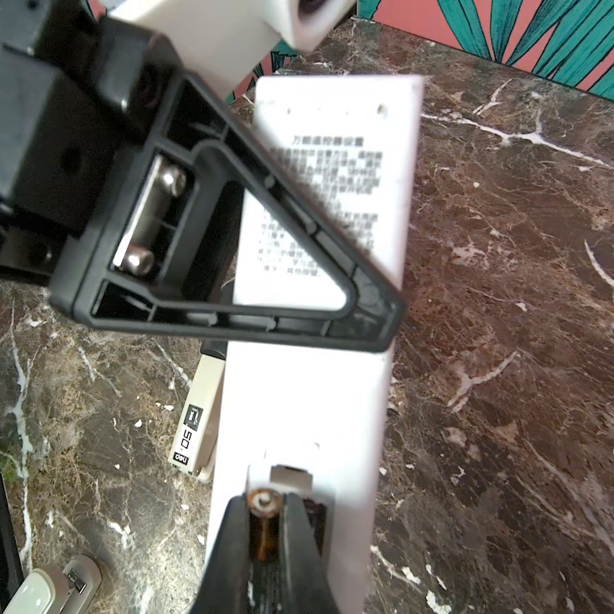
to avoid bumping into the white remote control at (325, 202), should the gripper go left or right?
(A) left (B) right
A
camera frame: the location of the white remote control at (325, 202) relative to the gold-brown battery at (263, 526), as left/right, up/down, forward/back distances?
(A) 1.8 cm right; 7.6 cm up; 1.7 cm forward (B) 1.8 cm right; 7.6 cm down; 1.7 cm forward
A
